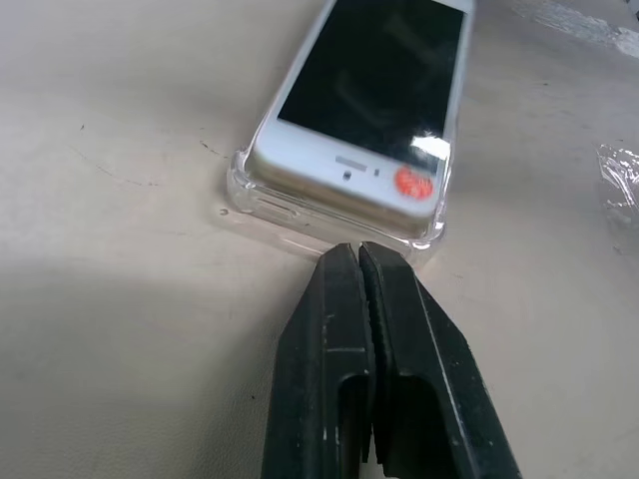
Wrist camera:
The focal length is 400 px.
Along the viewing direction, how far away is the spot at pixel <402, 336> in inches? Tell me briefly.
Estimated at 2.5 in.

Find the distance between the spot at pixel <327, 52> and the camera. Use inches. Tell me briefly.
5.0 in, roughly.

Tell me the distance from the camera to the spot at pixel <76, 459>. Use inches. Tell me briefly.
About 2.9 in from the camera.

